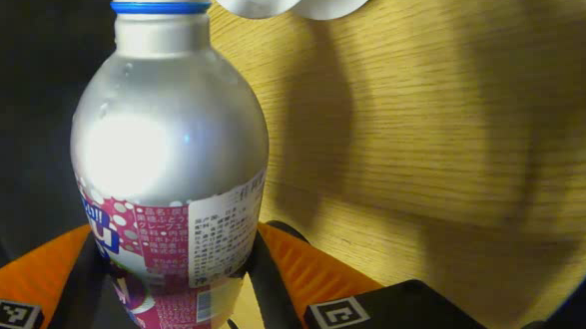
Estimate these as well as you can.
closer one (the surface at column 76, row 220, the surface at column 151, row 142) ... the surface at column 151, row 142
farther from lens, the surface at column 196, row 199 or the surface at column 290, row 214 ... the surface at column 290, row 214
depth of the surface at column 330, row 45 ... 167 mm
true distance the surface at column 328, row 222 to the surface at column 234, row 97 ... 163 mm
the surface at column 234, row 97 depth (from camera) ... 83 mm
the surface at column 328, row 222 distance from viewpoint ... 225 mm
